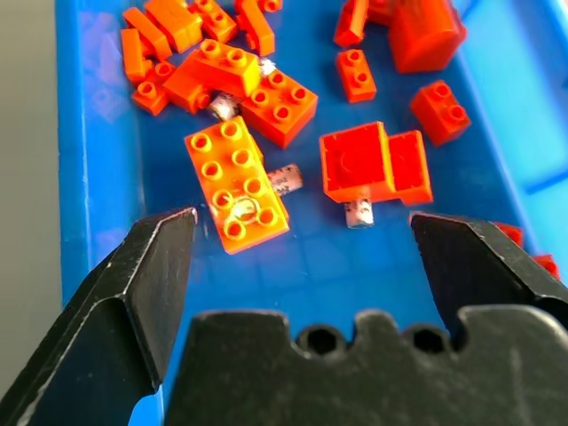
Pixel [79, 231] lies at roughly 124 mm from the camera.
Pixel [435, 216] lies at roughly 91 mm from the camera.
Pixel [487, 262] lies at roughly 67 mm from the camera.
